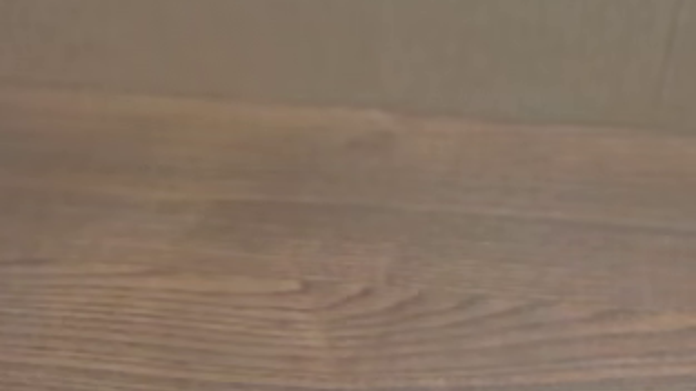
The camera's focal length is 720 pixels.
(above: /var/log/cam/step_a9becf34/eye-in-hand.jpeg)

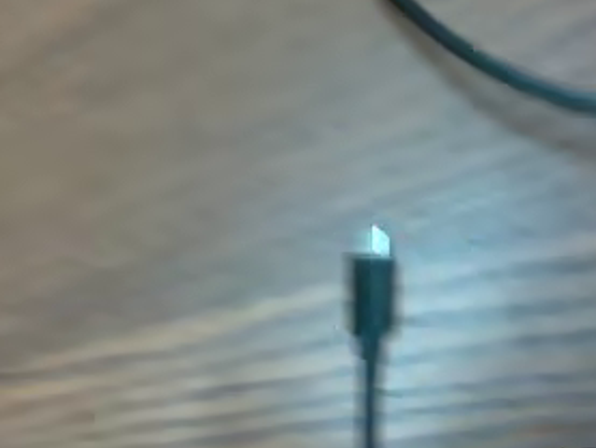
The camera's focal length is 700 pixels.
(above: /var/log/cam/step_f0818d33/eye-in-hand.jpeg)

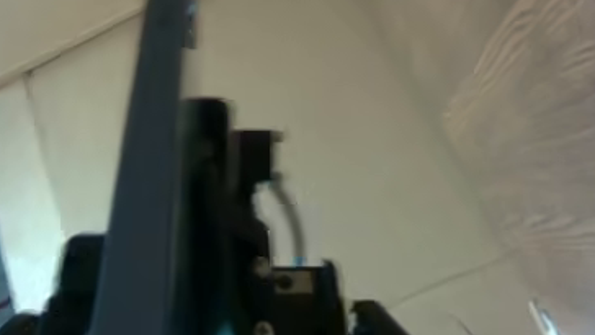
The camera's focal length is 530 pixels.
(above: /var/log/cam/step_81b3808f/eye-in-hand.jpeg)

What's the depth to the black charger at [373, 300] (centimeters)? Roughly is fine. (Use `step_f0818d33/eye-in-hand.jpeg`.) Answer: 20
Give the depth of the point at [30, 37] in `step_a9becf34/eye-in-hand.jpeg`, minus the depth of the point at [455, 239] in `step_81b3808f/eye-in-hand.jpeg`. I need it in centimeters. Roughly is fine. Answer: -21
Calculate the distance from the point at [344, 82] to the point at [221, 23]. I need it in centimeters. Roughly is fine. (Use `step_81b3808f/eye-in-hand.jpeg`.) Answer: 25
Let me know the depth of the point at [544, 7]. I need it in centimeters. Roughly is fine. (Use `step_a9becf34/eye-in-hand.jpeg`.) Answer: 57
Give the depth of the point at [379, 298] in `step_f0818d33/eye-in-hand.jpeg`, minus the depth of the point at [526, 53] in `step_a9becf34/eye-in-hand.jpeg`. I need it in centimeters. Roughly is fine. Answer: -39
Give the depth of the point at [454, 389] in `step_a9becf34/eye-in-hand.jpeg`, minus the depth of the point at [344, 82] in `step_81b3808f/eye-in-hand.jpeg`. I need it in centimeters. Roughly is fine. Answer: -56
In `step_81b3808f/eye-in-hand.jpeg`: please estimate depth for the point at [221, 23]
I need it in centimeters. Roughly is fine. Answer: 93
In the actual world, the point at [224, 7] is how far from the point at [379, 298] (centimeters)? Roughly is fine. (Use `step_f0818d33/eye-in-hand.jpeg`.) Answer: 11
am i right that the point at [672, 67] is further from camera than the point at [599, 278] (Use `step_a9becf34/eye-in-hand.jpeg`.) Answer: Yep.
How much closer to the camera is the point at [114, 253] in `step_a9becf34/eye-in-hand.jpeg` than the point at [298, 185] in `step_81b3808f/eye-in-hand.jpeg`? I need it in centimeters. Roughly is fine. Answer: 47
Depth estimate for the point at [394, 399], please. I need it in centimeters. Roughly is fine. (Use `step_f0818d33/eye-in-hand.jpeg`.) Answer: 19
